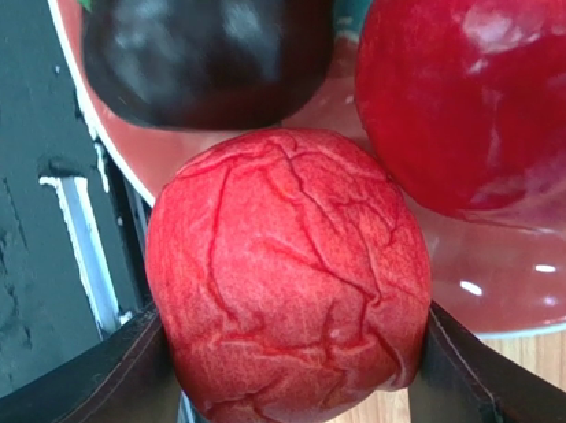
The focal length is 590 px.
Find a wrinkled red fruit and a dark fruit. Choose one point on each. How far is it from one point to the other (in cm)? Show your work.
Wrinkled red fruit: at (291, 267), depth ≈ 11.0 cm
Dark fruit: at (202, 13), depth ≈ 11.6 cm
Offset across the image ≈ 5.3 cm
Depth offset = 11.6 - 11.0 = 0.6 cm
Straight-line distance = √(offset across the image² + depth offset²) = √(5.3² + 0.6²) = 5.3 cm
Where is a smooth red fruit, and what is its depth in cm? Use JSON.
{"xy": [565, 54], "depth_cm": 9.7}
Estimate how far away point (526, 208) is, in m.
0.115
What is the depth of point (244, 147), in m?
0.122
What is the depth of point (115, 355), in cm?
10.3
